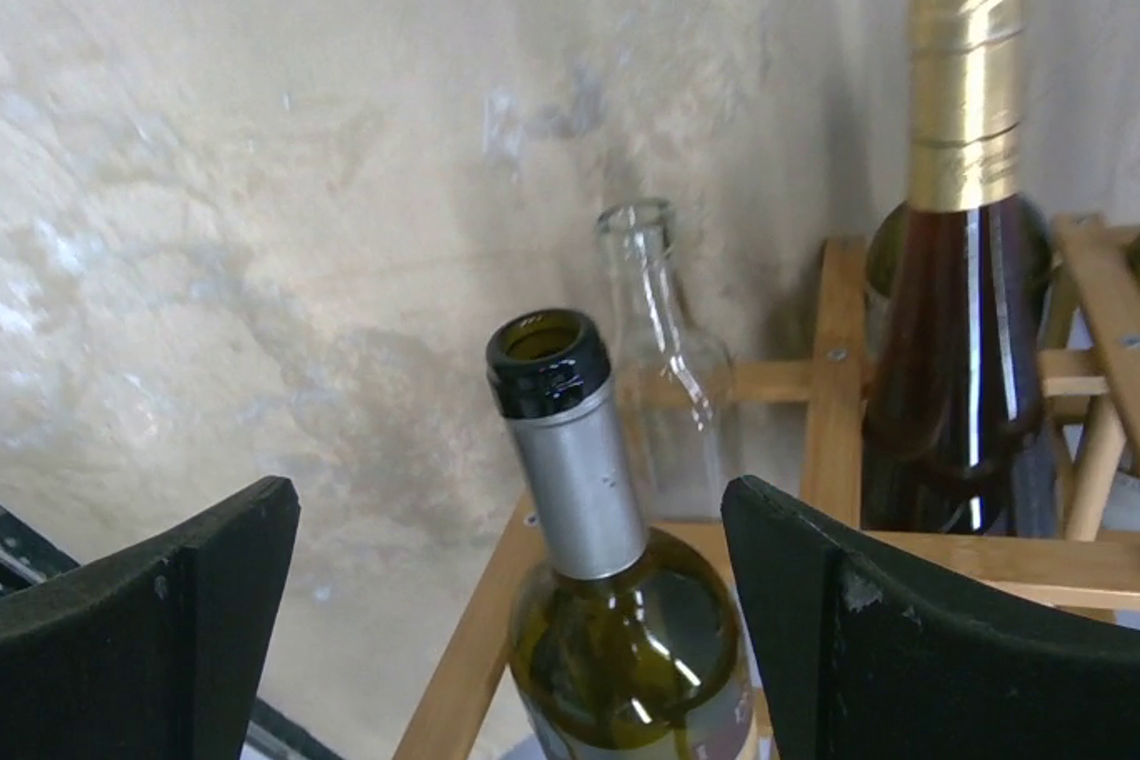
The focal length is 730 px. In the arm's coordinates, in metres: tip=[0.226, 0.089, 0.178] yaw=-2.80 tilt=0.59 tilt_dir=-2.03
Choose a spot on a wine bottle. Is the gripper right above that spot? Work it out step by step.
Wine bottle: pixel (629, 662)
Spot straight below the gripper: (324, 263)
Offset right in the image ~ 0.037 m
Offset up in the image ~ -0.072 m
Image right, in the arm's axes = (cos(yaw), sin(yaw)) = (cos(-2.80), sin(-2.80)) = (-0.942, -0.335)
Image up, in the arm's axes = (-sin(yaw), cos(yaw)) = (0.335, -0.942)
Move = offset right * image right + offset up * image up = 0.037 * (-0.942, -0.335) + (-0.072) * (0.335, -0.942) = (-0.059, 0.055) m
Goal = tip + move = (0.226, 0.089) + (-0.059, 0.055) = (0.167, 0.144) m
Length of the move = sqrt((-0.059)**2 + 0.055**2) = 0.081 m
Lined up (within 0.02 m)? 0.081 >= 0.02, so no
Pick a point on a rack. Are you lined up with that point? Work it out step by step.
Rack: pixel (1119, 387)
Spot straight below the gripper: (324, 263)
Offset right in the image ~ 0.244 m
Offset up in the image ~ -0.031 m
Image right, in the arm's axes = (cos(yaw), sin(yaw)) = (cos(-2.80), sin(-2.80)) = (-0.942, -0.335)
Image up, in the arm's axes = (-sin(yaw), cos(yaw)) = (0.335, -0.942)
Move = offset right * image right + offset up * image up = 0.244 * (-0.942, -0.335) + (-0.031) * (0.335, -0.942) = (-0.240, -0.053) m
Goal = tip + move = (0.226, 0.089) + (-0.240, -0.053) = (-0.014, 0.036) m
Length of the move = sqrt((-0.240)**2 + (-0.053)**2) = 0.246 m
Lined up (within 0.02 m)? 0.246 >= 0.02, so no
